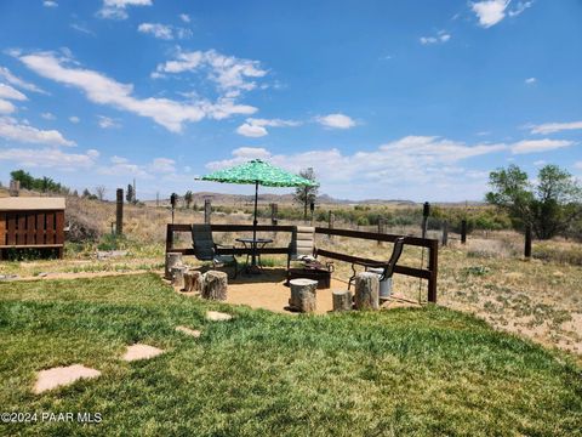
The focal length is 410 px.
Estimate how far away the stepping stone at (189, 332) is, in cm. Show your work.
Opposite edges: (175, 328), (200, 334)
Actual span ≈ 30.6 cm
Span in the image = √((200 − 175)² + (334 − 328)²) = 26 px
Distance = focal length × actual span ÷ span in the image = 410 × 30.6 ÷ 26 = 482.5 cm
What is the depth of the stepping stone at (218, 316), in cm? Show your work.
Opposite edges: (205, 315), (232, 317)
Actual span ≈ 36.0 cm
Span in the image = √((232 − 205)² + (317 − 315)²) = 27 px
Distance = focal length × actual span ÷ span in the image = 410 × 36.0 ÷ 27 = 546.7 cm
